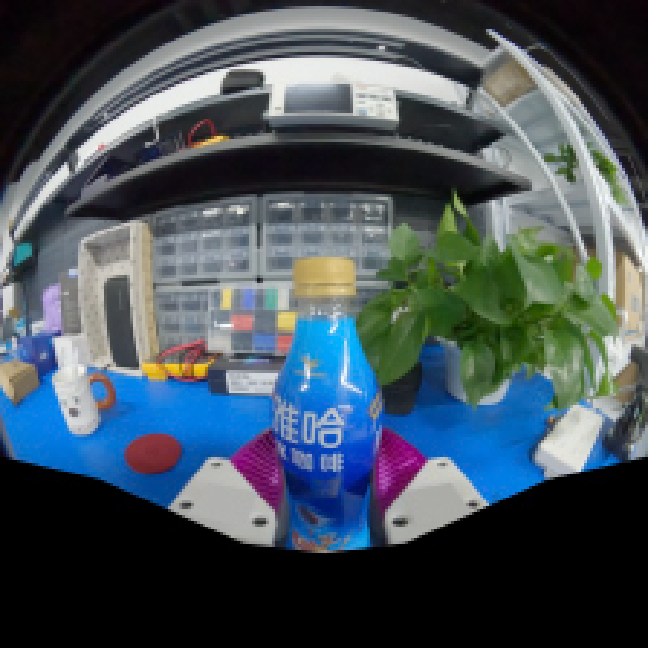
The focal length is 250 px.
| depth reading for point (x=420, y=241) | 662 millimetres. |
| depth gap point (x=475, y=467) vs point (x=308, y=406) | 135 millimetres. |
| greater camera distance (point (x=403, y=429), point (x=481, y=337)) | Point (x=403, y=429). |
| point (x=412, y=441) camera distance | 299 millimetres. |
| point (x=464, y=250) camera depth | 271 millimetres. |
